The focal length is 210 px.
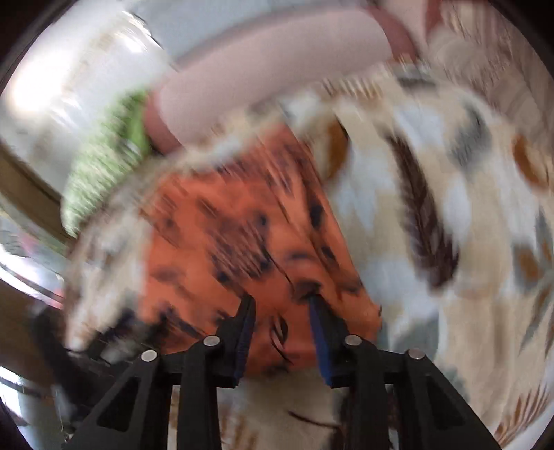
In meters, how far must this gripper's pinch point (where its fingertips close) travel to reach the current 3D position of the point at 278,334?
0.026

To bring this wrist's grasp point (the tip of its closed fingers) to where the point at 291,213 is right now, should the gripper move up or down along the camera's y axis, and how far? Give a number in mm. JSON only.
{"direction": "up", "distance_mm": 62}

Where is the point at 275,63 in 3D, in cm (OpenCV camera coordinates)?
(-1.1, -42.2, 36.5)

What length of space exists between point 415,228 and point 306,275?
11.3 cm

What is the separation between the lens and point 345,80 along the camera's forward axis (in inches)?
13.86

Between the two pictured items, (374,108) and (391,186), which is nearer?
(391,186)

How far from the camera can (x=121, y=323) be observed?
0.863 ft

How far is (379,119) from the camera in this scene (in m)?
0.249

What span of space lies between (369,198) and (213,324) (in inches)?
7.60

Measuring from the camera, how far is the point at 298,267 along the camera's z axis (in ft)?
0.496

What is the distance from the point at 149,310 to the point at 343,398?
20.1 cm

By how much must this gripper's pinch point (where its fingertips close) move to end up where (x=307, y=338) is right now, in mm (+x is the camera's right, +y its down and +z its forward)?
(17, 26, 1)

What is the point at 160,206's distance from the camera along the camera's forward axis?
26.9cm

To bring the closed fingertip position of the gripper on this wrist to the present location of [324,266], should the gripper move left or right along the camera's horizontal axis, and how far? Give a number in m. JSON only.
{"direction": "right", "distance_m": 0.031}

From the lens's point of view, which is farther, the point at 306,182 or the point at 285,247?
the point at 306,182

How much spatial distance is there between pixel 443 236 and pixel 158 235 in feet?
0.992

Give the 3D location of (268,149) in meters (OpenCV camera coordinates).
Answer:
(-0.014, -0.115, 0.240)

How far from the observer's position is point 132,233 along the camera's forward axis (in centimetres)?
37.5

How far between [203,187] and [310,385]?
0.252m

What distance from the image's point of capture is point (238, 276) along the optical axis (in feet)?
0.558

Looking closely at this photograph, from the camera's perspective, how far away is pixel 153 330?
0.175 metres

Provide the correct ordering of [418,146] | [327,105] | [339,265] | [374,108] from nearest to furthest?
1. [339,265]
2. [418,146]
3. [374,108]
4. [327,105]

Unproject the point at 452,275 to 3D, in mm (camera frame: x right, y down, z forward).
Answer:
(141, 26, 131)

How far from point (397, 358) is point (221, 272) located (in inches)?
5.90

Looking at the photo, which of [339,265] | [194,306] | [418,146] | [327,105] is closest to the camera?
[339,265]

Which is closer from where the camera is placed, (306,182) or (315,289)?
(315,289)

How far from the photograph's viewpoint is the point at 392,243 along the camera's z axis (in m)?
0.170
